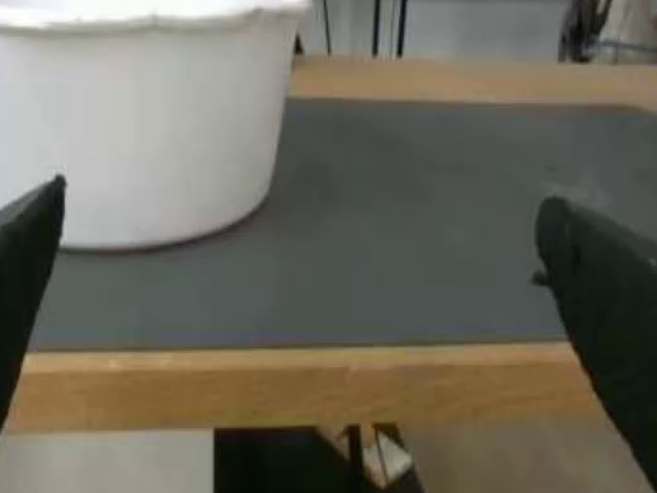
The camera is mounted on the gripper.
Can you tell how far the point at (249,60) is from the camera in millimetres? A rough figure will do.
Around 313 mm
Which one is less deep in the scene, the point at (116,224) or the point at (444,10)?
The point at (116,224)
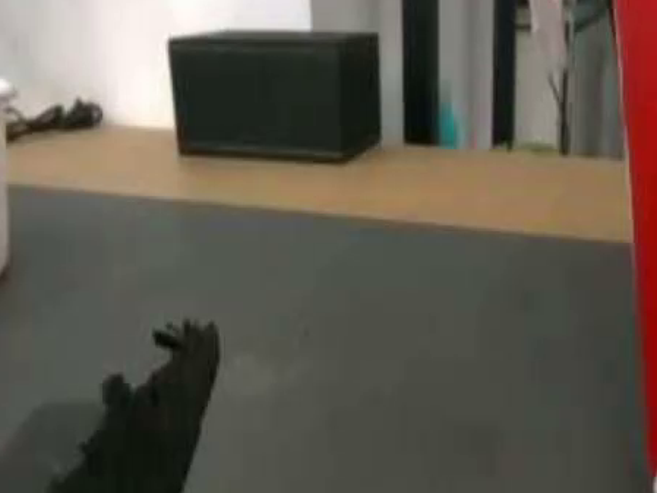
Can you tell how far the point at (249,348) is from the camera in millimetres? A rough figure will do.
Around 400 mm
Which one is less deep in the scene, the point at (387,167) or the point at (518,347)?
The point at (518,347)
